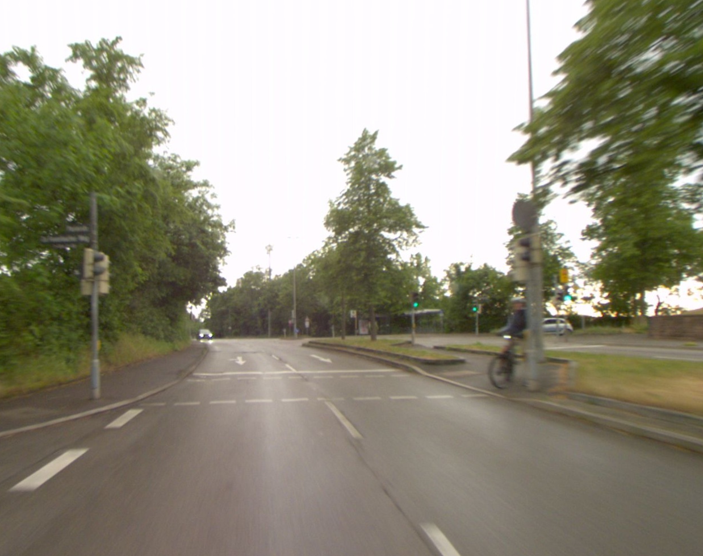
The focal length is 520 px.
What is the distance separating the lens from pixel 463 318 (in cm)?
5963

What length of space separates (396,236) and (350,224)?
3.70 meters

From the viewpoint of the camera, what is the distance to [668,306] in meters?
61.6

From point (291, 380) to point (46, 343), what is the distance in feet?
21.8

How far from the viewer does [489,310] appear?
194 feet

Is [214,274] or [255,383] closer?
[255,383]

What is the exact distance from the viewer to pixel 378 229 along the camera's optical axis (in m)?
28.7

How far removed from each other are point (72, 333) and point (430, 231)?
62.9ft

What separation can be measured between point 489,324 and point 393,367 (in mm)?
42411

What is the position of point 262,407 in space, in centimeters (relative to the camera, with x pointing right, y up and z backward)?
(-183, -261, -1009)

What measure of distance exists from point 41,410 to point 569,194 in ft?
36.0

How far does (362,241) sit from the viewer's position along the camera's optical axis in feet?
90.0

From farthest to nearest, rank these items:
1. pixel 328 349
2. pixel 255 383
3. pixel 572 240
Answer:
pixel 572 240 → pixel 328 349 → pixel 255 383

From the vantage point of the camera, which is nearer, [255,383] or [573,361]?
[255,383]

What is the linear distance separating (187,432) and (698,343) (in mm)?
25643

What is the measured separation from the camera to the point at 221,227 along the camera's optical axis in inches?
1293

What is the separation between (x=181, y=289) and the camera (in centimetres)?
3034

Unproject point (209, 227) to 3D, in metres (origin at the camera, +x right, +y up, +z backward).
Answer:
(-8.34, 2.92, -29.08)

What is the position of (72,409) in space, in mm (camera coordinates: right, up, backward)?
(-5349, -2492, -8930)

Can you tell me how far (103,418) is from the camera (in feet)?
28.0

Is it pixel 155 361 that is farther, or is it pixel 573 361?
pixel 155 361

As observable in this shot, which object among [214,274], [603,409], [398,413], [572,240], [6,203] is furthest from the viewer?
[572,240]

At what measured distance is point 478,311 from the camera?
57.8 m
